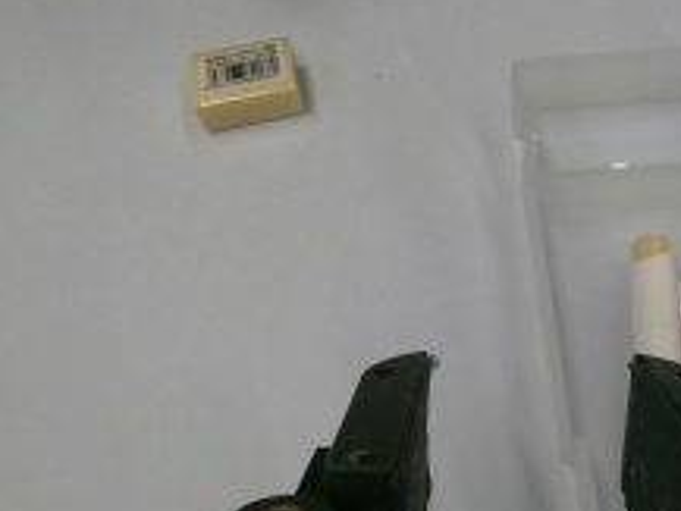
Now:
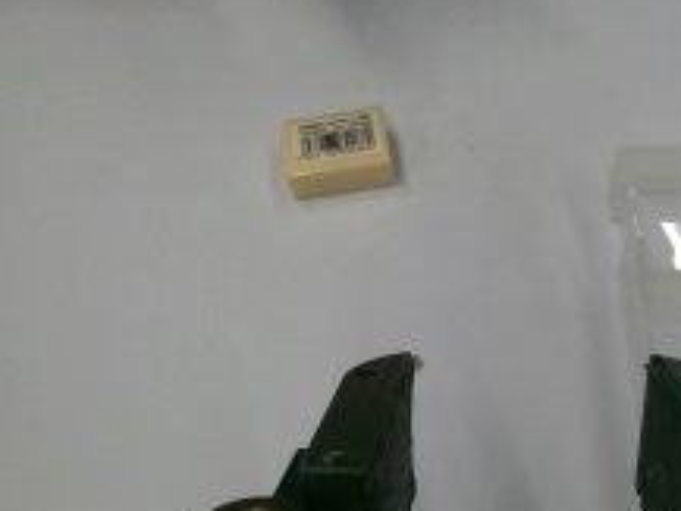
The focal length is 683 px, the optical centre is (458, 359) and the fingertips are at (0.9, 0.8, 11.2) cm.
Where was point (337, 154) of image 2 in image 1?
[243, 83]
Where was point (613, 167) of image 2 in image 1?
[512, 82]
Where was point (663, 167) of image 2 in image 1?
[561, 79]
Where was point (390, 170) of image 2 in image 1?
[298, 99]
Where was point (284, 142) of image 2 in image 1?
[191, 75]
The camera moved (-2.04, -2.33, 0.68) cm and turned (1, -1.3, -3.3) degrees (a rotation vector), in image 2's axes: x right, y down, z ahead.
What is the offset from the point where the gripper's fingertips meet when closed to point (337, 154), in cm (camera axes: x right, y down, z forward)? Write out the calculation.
Match in image 1: (243, 83)
Lens distortion: small
Corrected for the turn = (243, 83) rotated by (-1, 1.3, 3.3) degrees = (277, 87)
Parallax in y = 87 - 154 = -67 px
Pixels from centre = 87 - 359 = -272 px
Depth = (focal length · move down - pixels from centre · move ahead) / parallax = (683 · (-2.33) - (-272) · 0.68) / (-67) = (-1591.39 - (-184.96)) / (-67) = -1406.43 / (-67) = 21.0 cm
Right of the camera = (x - centre x) · depth / focal length = (337 - 458) · 21.0 / 683 = -3.7 cm
Down from the camera = (y - centre y) · depth / focal length = (154 - 359) · 21.0 / 683 = -6.3 cm
Offset = (right, down, depth) - fingertips = (-3.7, -6.3, 21.0) - (0.9, 0.8, 11.2) = (-4.6, -7.1, 9.8) cm
Between the fingers? no
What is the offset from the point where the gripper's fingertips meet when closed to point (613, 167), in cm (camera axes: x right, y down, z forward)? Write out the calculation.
Match in image 1: (512, 82)
Lens distortion: small
Corrected for the turn = (512, 82) rotated by (-1, 1.3, 3.3) degrees = (543, 99)
Parallax in x = 543 - 613 = -70 px
Pixels from centre = 543 - 458 = 85 px
Depth = (focal length · move right - pixels from centre · move ahead) / parallax = (683 · (-2.04) - 85 · 0.68) / (-70) = (-1393.32 - 57.8) / (-70) = -1451.12 / (-70) = 20.7 cm
Right of the camera = (x - centre x) · depth / focal length = (613 - 458) · 20.7 / 683 = 4.7 cm
Down from the camera = (y - centre y) · depth / focal length = (167 - 359) · 20.7 / 683 = -5.8 cm
Offset = (right, down, depth) - fingertips = (4.7, -5.8, 20.7) - (0.9, 0.8, 11.2) = (3.8, -6.6, 9.5) cm
Between the fingers? no
